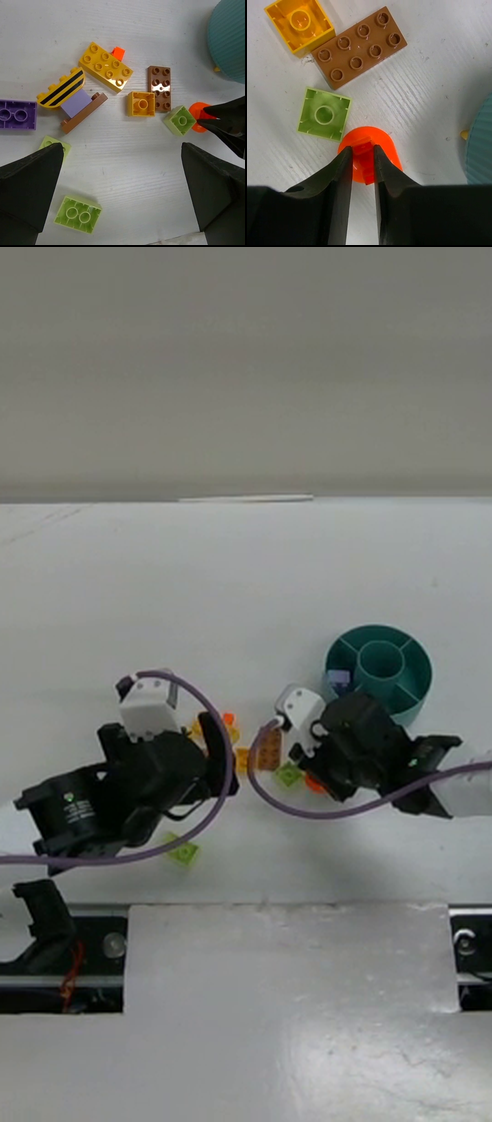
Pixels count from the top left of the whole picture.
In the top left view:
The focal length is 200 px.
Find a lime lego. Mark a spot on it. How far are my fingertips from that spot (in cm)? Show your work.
Where the fingertips would meet: at (120, 147), depth ≈ 14.9 cm
Lime lego: at (78, 214), depth ≈ 23.3 cm
Forward = object depth − fingertip depth = 23.3 − 14.9 = 8.4 cm
Right of the fingertips ≈ -5.3 cm
Down from the fingertips ≈ 8.9 cm
Total distance = √(forward² + right² + down²) = √(8.4² + (-5.3)² + 8.9²) = 13.3 cm
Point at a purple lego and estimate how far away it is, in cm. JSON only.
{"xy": [2, 113], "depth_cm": 21.4}
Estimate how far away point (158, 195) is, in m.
0.28
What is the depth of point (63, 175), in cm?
24.7
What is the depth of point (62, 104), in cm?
22.0
